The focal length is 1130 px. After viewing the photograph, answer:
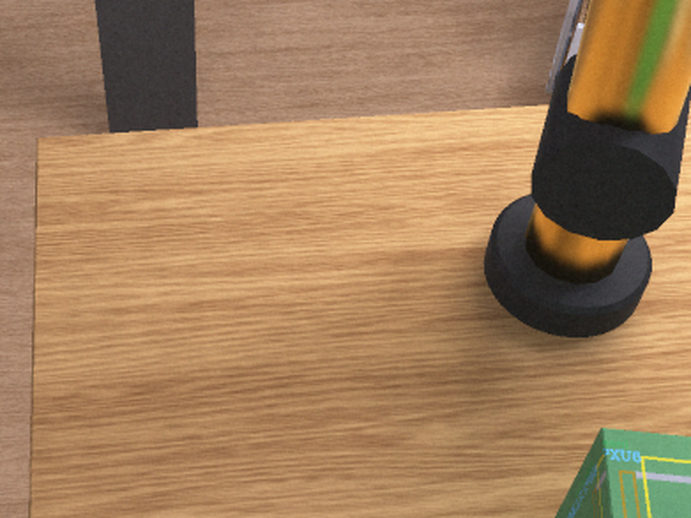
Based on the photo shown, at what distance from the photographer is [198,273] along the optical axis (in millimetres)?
819

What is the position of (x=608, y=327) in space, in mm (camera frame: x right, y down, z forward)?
(181, 47, 808)

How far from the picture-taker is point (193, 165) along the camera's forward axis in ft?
2.895

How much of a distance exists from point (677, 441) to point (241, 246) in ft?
1.299

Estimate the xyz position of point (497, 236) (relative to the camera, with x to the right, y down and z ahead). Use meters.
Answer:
(0.107, -0.017, 0.818)

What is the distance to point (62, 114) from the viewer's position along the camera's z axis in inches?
82.87

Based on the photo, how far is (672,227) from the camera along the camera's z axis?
0.883 m

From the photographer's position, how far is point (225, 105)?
2.153 m

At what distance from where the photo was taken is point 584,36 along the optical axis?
668mm

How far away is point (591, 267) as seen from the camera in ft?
2.573

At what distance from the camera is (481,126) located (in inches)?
36.75

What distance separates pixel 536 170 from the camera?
0.705 meters

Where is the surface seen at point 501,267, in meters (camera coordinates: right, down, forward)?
(0.107, 0.006, 0.804)

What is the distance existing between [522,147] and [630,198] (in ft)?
0.750
